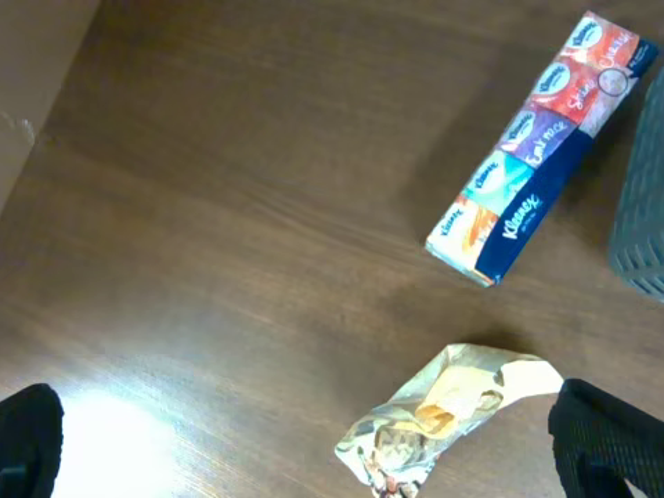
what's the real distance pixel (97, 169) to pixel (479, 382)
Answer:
Approximately 48.5 centimetres
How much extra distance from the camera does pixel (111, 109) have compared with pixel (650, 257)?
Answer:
Approximately 22.8 centimetres
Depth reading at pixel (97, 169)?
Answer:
Approximately 53.9 centimetres
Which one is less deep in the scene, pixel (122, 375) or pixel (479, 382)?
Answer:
Pixel (479, 382)
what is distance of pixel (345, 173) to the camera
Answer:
Approximately 48.8 centimetres
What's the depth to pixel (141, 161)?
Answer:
Approximately 53.1 centimetres
